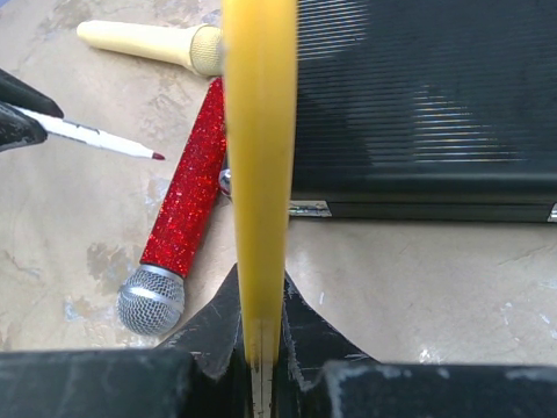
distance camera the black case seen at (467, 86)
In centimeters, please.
~29.9 centimeters
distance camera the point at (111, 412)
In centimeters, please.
~3.0 centimeters
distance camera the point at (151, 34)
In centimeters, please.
~47.4 centimeters
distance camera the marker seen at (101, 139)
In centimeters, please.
~24.8 centimeters
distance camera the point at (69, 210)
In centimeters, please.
~45.3 centimeters
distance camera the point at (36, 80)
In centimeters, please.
~57.1 centimeters
